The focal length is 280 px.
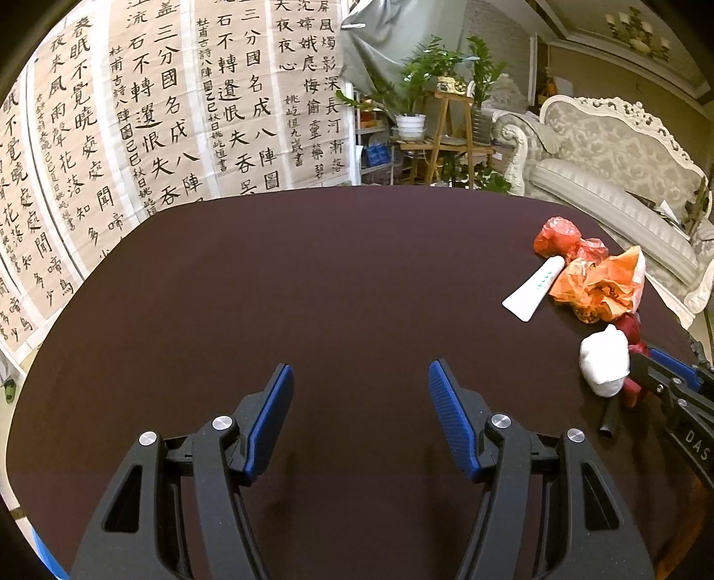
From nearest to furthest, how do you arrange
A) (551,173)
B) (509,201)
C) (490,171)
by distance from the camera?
(509,201) → (551,173) → (490,171)

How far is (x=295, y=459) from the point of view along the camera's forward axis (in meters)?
0.117

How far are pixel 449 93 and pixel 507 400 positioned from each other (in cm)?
142.7

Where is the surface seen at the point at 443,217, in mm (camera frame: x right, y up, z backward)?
(94, 95, -291)

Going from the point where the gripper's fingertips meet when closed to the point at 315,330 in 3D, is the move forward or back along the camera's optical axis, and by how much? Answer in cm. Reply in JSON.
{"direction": "forward", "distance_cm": 4.8}

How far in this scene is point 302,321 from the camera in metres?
0.185

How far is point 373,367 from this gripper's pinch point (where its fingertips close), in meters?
0.027

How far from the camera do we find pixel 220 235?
28.4 cm

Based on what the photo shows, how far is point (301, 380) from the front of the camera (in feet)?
0.495

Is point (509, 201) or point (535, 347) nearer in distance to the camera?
point (535, 347)

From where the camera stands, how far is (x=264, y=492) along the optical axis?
0.103m

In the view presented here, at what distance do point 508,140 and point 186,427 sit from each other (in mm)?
1929

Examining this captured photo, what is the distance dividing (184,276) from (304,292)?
0.438 ft

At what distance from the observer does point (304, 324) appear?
0.182 metres

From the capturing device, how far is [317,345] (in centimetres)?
16.9

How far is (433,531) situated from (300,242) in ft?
0.826

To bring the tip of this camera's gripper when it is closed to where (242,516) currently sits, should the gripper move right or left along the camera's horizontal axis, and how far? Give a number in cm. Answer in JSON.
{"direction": "left", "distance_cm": 2.6}

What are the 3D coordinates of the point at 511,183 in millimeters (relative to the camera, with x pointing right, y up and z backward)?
(962, 751, -1444)

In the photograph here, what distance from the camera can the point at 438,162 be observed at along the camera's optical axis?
1308 millimetres

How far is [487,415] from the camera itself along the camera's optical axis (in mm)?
77

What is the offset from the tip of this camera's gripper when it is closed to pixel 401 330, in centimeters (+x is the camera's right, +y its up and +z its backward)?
(2.7, 1.5, -4.6)

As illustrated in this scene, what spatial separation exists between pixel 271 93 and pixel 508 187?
4.522 ft

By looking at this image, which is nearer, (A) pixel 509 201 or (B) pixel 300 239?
(B) pixel 300 239

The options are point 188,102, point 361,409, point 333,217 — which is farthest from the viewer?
point 188,102

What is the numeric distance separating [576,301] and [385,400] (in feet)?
0.548

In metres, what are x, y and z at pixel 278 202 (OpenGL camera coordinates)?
(-0.110, 0.132, -0.339)
